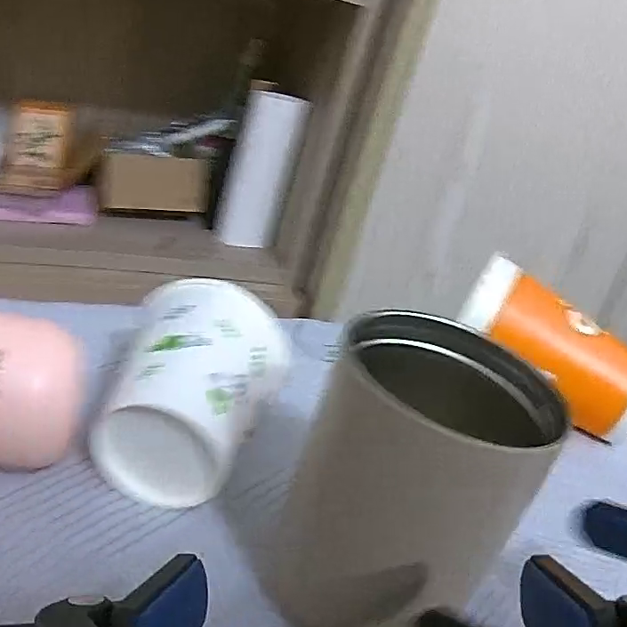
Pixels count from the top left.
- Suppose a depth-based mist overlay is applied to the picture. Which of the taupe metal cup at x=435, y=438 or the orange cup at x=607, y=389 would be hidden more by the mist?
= the orange cup
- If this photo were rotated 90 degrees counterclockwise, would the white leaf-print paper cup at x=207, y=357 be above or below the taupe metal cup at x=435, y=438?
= below
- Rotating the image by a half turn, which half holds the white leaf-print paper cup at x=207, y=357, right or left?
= right
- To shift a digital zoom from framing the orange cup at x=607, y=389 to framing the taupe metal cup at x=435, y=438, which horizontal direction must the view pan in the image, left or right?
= left
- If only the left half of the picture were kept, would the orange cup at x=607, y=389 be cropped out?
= yes
